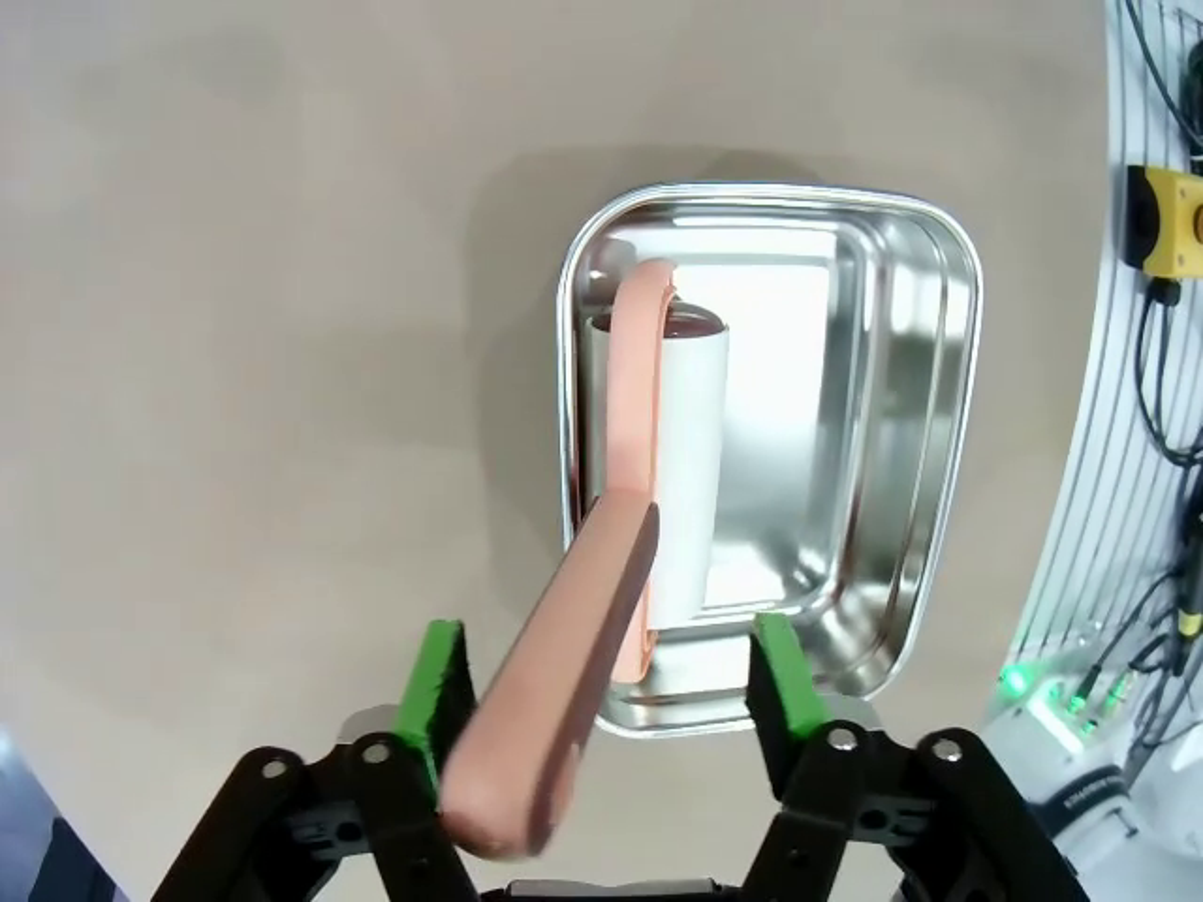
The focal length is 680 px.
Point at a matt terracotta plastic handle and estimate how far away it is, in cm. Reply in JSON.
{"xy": [583, 630], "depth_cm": 13.8}
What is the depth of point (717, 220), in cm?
21.0
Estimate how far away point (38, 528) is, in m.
0.230
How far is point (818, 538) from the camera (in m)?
0.271
